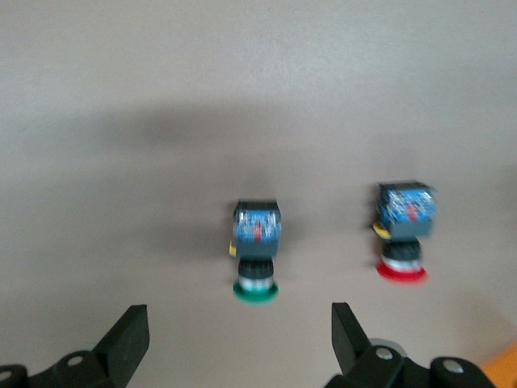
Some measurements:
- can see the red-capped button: True.
